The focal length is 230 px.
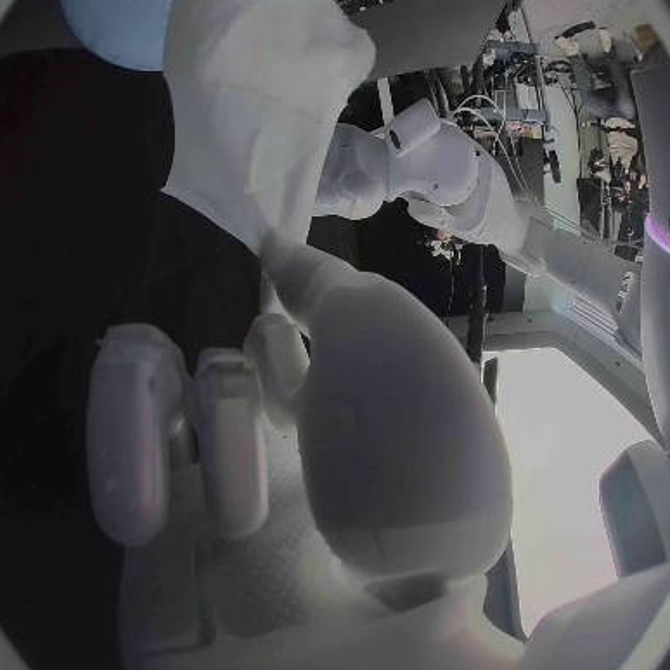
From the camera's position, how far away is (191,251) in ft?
2.15

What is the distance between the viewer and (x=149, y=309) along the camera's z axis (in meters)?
0.52

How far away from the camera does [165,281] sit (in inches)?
22.43

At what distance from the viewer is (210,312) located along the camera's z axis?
2.436ft

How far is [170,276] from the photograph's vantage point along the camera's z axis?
587 millimetres

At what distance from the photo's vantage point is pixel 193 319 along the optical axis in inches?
26.48
